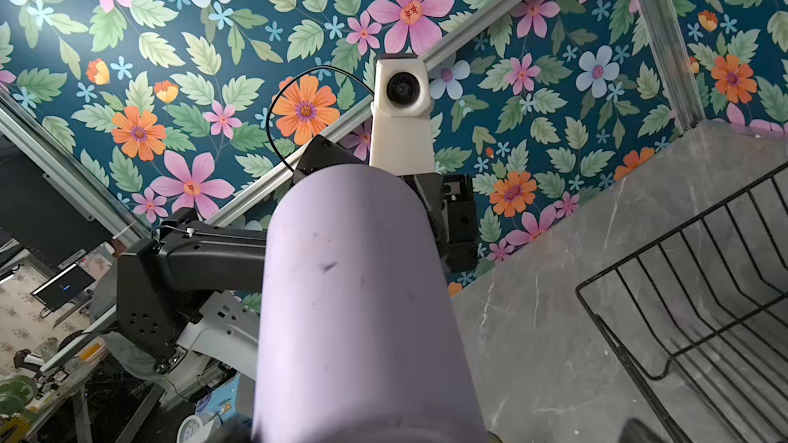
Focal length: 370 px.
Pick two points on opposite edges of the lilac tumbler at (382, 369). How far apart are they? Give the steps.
Physical size ≈ 6.2 cm
Edges: (258, 361), (470, 376)
Apparent size = √((470 − 258)² + (376 − 361)²) = 213 px
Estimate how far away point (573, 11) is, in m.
0.70
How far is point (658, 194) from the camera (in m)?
0.65
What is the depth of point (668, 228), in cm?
58.3
